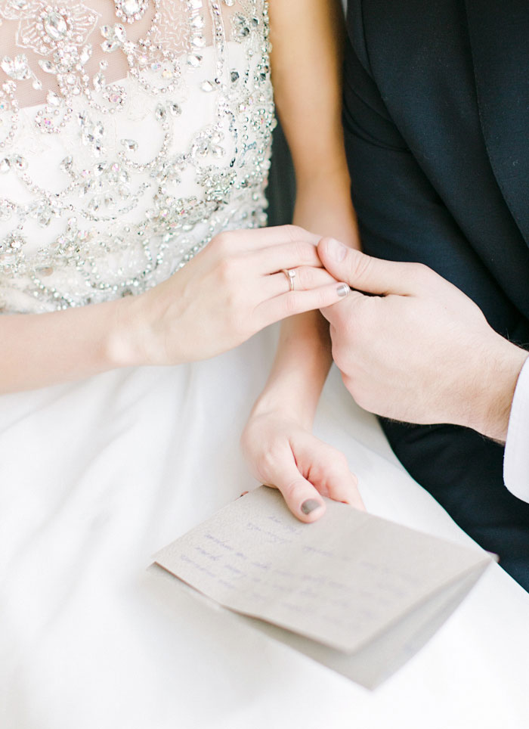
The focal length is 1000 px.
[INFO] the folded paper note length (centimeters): 18
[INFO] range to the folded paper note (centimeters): 60
